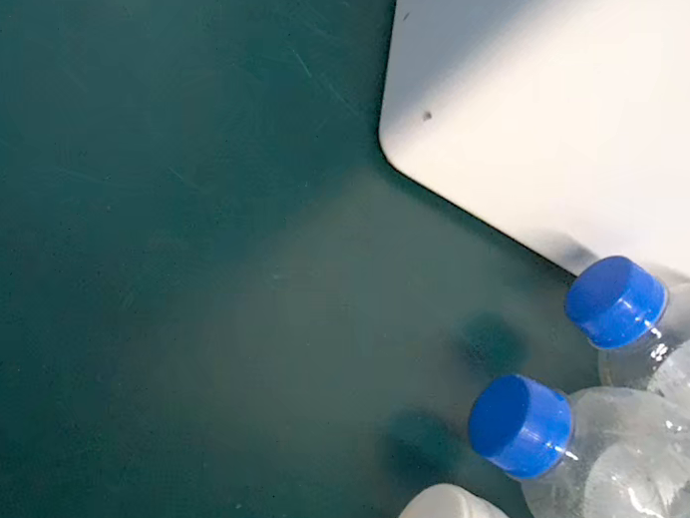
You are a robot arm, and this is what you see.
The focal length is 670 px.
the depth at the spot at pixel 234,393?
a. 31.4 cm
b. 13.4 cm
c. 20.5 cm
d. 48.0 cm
c. 20.5 cm
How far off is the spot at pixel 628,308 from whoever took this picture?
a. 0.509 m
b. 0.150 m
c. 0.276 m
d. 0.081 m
c. 0.276 m
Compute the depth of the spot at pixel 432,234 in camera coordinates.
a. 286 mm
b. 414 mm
a. 286 mm
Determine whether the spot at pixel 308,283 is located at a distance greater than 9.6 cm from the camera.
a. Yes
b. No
a. Yes
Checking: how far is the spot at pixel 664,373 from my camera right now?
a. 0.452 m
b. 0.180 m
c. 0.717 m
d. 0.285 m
d. 0.285 m
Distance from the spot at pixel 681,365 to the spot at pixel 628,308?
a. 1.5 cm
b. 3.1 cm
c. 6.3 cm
b. 3.1 cm
